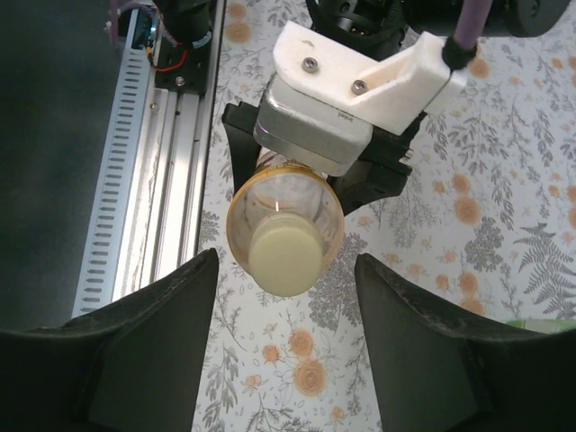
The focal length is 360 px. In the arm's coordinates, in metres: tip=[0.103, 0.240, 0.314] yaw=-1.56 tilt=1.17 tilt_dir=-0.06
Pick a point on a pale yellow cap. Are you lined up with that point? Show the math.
Pale yellow cap: at (285, 257)
Going straight down, the gripper lands at: (285, 260)
Gap right in the image ≈ -0.002 m
Gap up in the image ≈ -0.001 m
Image right, in the arm's axes = (cos(yaw), sin(yaw)) = (cos(-1.56), sin(-1.56)) = (0.011, -1.000)
Image up, in the arm's axes = (-sin(yaw), cos(yaw)) = (1.000, 0.011)
Move = gap right × image right + gap up × image up = -0.002 × (0.011, -1.000) + (-0.001) × (1.000, 0.011) = (-0.001, 0.002) m
Goal = tip + move = (0.103, 0.240) + (-0.001, 0.002) = (0.102, 0.242) m
Distance to move = √((-0.001)² + 0.002²) = 0.002 m
Lined up (within 0.02 m)? 0.002 < 0.02, so yes
